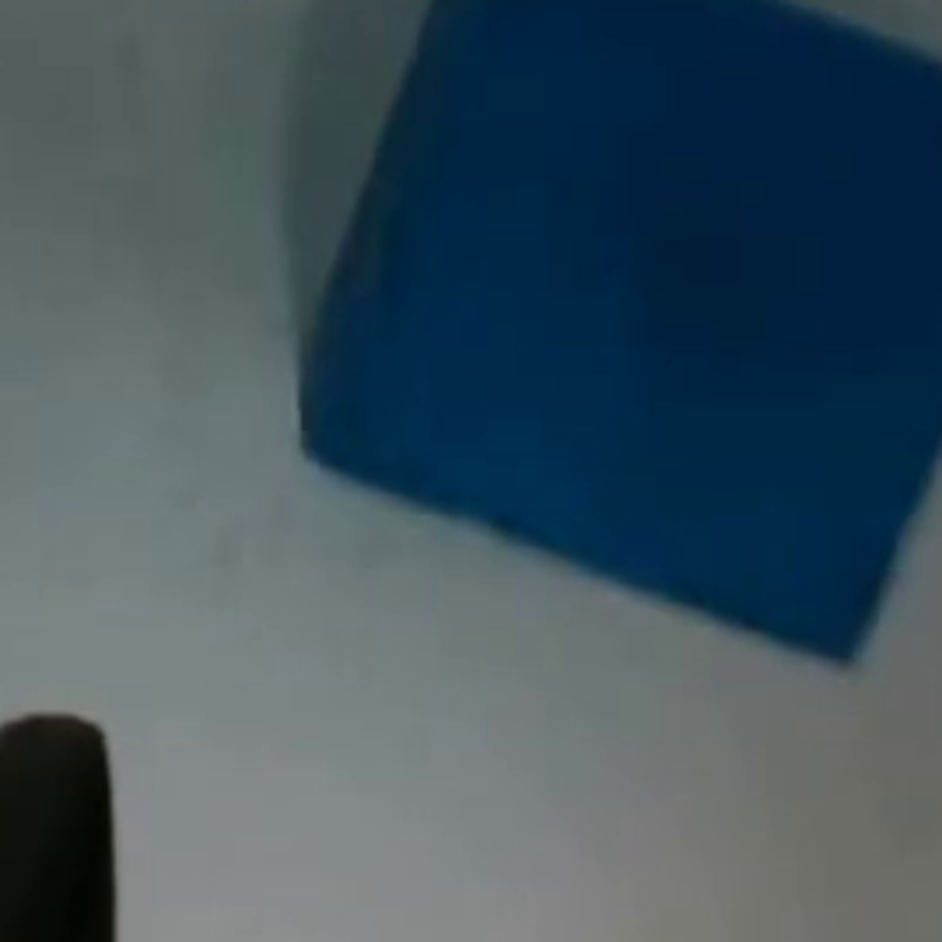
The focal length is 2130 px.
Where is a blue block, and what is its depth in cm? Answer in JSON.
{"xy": [677, 260], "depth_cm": 17.8}
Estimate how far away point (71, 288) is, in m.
0.23
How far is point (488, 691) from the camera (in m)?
0.23
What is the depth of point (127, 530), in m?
0.23
